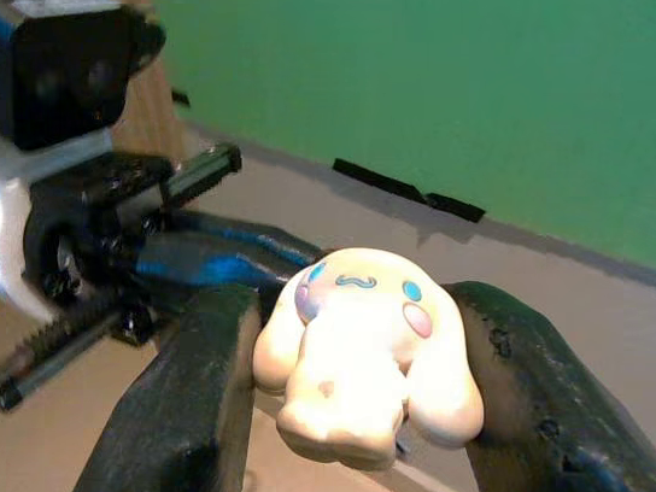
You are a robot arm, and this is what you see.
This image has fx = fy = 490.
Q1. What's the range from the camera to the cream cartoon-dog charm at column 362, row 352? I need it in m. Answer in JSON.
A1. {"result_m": 0.078}

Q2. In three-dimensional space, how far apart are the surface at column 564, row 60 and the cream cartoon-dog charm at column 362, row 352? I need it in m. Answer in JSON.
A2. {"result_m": 0.353}

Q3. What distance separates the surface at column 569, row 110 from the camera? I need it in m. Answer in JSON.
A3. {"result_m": 0.368}

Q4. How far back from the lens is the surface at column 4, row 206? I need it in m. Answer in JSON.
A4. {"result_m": 0.142}

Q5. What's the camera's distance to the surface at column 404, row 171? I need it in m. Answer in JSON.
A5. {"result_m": 0.487}

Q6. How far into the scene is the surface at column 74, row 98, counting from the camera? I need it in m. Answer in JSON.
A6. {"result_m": 0.136}

